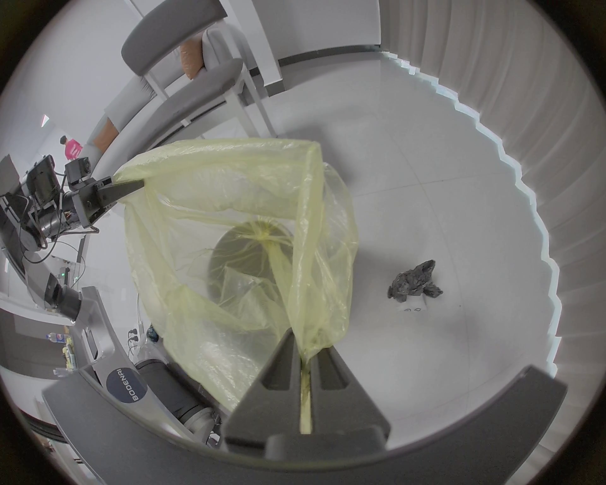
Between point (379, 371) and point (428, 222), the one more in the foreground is point (379, 371).
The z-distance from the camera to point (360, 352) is 0.416 metres.
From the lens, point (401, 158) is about 0.563 metres away.
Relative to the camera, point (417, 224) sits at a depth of 0.480 metres.
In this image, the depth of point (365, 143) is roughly 0.624 metres.
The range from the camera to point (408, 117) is 0.628 metres.
